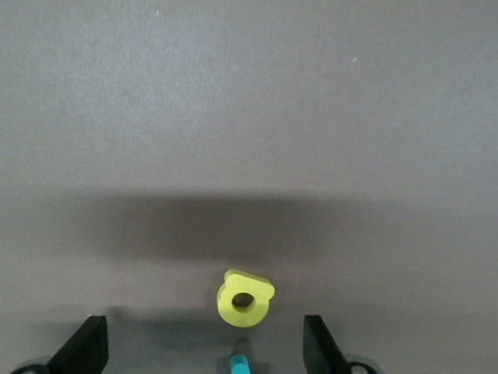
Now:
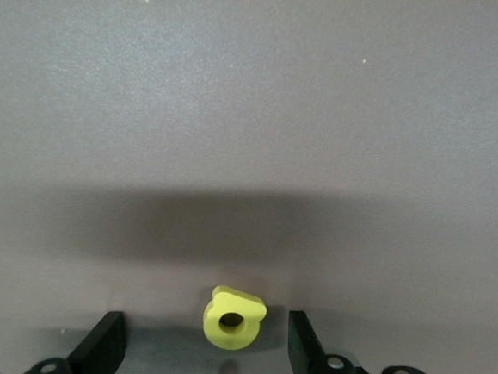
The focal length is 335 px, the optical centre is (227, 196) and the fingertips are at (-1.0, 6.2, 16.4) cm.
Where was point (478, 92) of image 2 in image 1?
[460, 84]
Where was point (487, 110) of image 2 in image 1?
[469, 100]
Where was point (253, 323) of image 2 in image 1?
[263, 302]
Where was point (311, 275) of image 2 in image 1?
[319, 267]
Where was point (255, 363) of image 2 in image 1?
[266, 339]
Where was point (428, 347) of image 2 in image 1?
[438, 332]
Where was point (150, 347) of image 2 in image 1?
[162, 330]
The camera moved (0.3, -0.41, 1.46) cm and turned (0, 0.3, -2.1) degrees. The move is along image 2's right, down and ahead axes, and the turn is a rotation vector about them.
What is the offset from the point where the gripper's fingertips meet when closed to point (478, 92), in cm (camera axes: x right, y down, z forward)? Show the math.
In image 1: (460, 84)
Lens distortion: small
Without the rotation = (460, 84) rotated by (0, -0.3, 2.1) degrees = (461, 93)
Parallax in x = 461 - 478 = -17 px
Pixels from centre = 461 - 227 = 234 px
Depth = (focal length * move right - pixels from centre * move ahead) / parallax = (335 * 0.3 - 234 * 1.46) / (-17) = (100.5 - 341.64) / (-17) = -241.14 / (-17) = 14.2 cm
Right of the camera ~ 10.8 cm
Down from the camera ~ -4.5 cm
Offset = (right, down, depth) - fingertips = (10.8, -4.5, 14.2) - (-1.0, 6.2, 16.4) = (11.8, -10.7, -2.2) cm
Is that point where the fingertips would close? no
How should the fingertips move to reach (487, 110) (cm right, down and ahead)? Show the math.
In image 1: (469, 100)
Lens distortion: small
Without the rotation = (469, 100) rotated by (0, -0.3, 2.1) degrees = (470, 109)
Parallax in x = 470 - 487 = -17 px
Pixels from centre = 470 - 227 = 243 px
Depth = (focal length * move right - pixels from centre * move ahead) / parallax = (335 * 0.3 - 243 * 1.46) / (-17) = (100.5 - 354.78) / (-17) = -254.28 / (-17) = 15.0 cm
Right of the camera ~ 11.8 cm
Down from the camera ~ -3.9 cm
Offset = (right, down, depth) - fingertips = (11.8, -3.9, 15.0) - (-1.0, 6.2, 16.4) = (12.8, -10.1, -1.4) cm
Is that point where the fingertips would close? no
